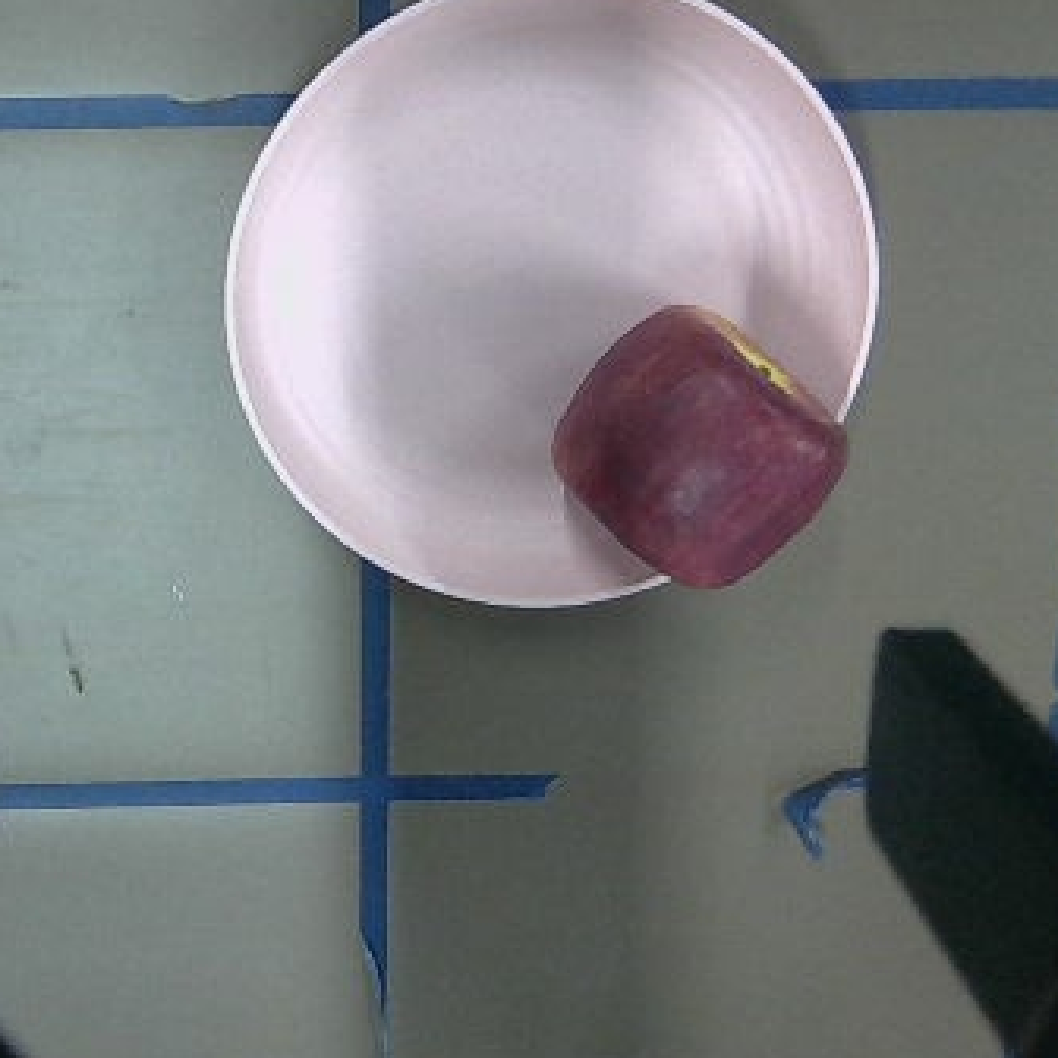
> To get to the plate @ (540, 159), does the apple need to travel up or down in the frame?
up
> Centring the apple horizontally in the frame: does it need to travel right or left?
left
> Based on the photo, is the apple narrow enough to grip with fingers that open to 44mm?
No
